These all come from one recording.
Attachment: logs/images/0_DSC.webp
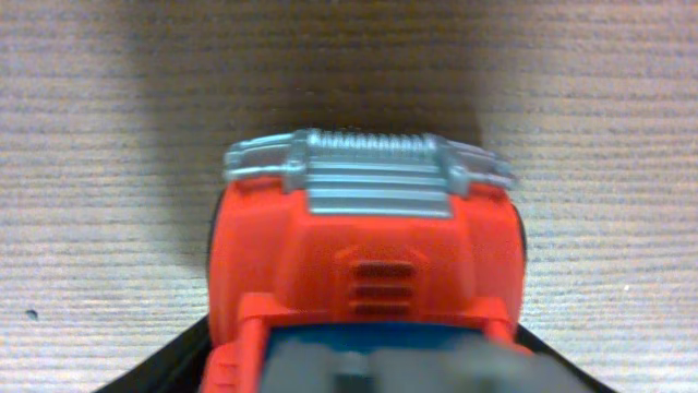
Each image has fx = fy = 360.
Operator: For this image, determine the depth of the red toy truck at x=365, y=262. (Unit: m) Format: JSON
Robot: {"answer_m": 0.064}
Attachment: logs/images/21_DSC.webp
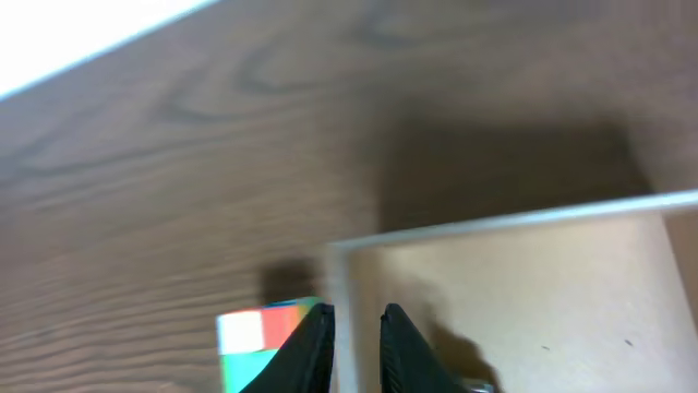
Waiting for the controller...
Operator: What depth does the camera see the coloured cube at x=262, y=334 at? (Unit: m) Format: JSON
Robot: {"answer_m": 0.218}
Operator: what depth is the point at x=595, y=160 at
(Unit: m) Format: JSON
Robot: {"answer_m": 0.231}
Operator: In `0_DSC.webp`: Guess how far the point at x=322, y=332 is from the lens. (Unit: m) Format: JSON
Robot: {"answer_m": 0.064}
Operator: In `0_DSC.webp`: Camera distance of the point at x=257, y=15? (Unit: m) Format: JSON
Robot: {"answer_m": 0.078}
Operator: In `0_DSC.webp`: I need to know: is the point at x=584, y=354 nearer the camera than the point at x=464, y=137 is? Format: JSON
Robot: {"answer": false}
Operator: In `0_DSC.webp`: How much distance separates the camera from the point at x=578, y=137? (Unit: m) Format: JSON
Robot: {"answer_m": 0.091}
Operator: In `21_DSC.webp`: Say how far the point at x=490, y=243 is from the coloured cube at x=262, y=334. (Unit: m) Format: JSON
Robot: {"answer_m": 0.160}
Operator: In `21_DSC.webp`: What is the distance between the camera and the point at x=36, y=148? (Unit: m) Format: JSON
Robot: {"answer_m": 0.374}
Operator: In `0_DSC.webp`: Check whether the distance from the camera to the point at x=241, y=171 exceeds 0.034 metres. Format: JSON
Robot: {"answer": true}
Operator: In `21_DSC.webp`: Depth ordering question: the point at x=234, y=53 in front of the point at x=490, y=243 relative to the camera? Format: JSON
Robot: {"answer": false}
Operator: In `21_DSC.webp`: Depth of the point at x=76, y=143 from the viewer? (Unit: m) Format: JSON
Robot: {"answer_m": 0.359}
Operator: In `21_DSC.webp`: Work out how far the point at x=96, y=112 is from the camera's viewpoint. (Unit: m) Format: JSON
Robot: {"answer_m": 0.360}
